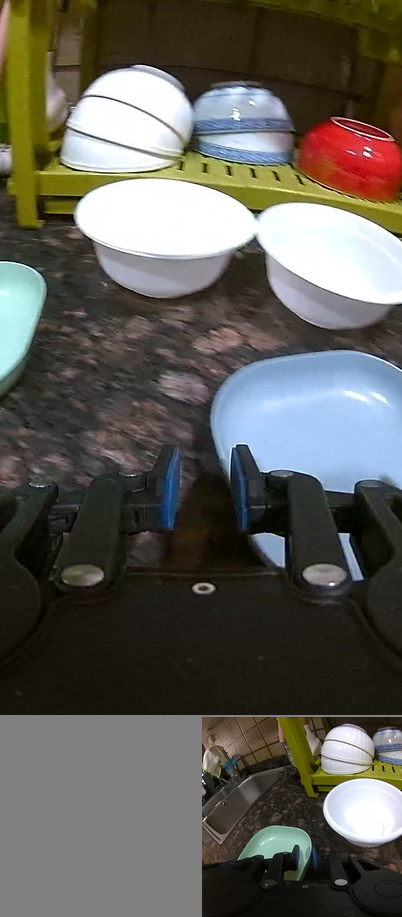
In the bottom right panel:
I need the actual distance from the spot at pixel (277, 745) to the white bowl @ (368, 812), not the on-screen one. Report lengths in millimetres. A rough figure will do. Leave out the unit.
585
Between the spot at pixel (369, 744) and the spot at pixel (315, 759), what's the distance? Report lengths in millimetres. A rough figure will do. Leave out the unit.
157
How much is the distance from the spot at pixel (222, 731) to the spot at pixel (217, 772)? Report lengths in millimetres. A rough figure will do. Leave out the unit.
412
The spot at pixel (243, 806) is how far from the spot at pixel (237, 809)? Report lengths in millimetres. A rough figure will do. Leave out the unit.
49
